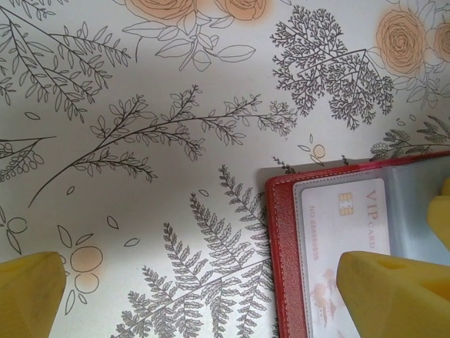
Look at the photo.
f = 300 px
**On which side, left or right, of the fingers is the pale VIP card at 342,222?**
right

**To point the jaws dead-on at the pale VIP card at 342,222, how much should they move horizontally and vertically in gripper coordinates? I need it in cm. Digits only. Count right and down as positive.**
(6.9, 2.8)

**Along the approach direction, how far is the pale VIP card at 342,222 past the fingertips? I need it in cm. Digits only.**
5.5

